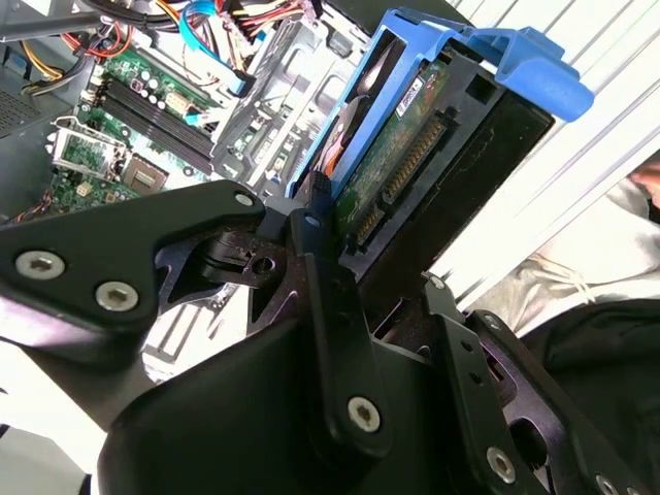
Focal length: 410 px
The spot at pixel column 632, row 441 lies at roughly 62 centimetres from the camera.
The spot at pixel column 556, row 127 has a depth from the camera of 41 centimetres.
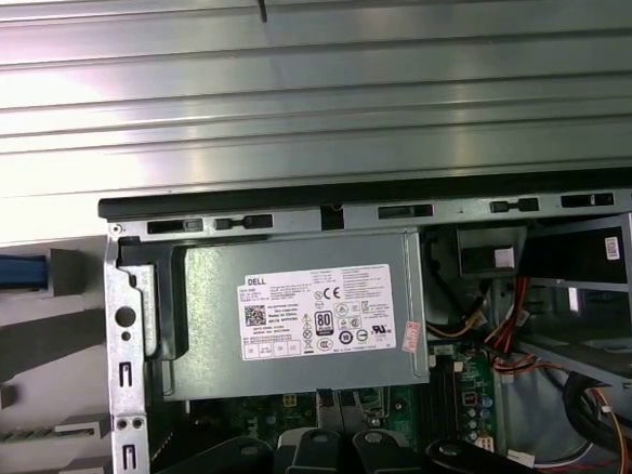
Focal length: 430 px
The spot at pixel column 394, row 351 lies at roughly 21 centimetres from the camera.
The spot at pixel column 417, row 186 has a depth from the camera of 21 centimetres.
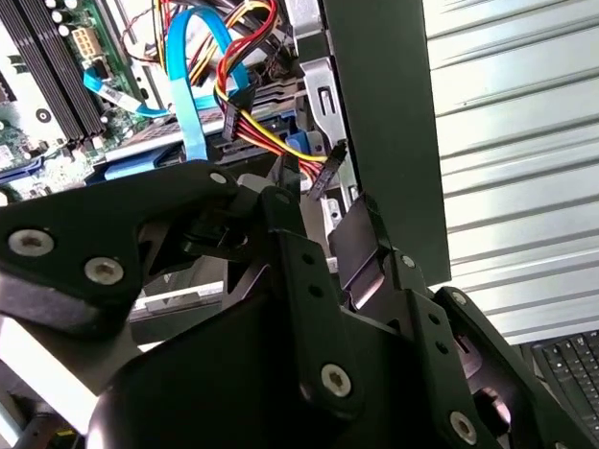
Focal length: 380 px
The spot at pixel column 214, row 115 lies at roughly 22 centimetres from the camera.
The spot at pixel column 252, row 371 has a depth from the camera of 7 centimetres.
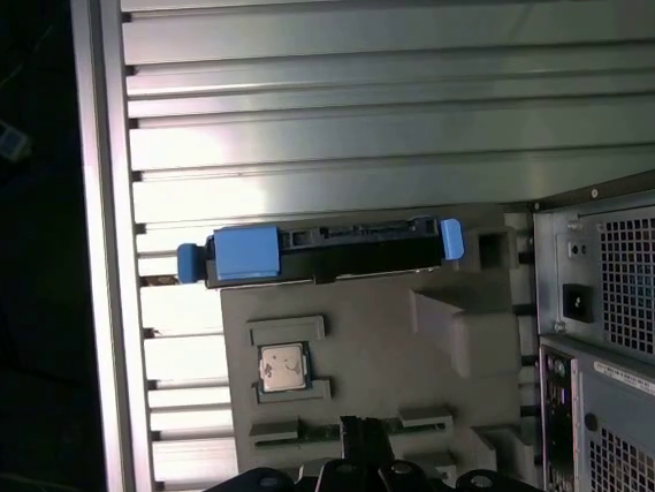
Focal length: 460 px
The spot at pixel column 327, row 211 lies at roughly 35 centimetres from the camera.
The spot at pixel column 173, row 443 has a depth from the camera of 34 centimetres.
